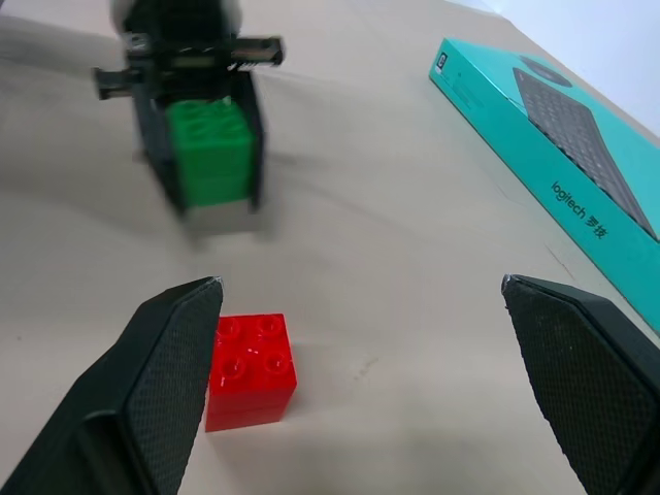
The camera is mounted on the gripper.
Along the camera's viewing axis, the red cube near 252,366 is 5.1 in out.
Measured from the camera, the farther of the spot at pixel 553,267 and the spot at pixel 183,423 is the spot at pixel 553,267.
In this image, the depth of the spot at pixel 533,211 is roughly 12.5 in.
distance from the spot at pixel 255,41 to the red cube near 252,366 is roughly 6.0 in
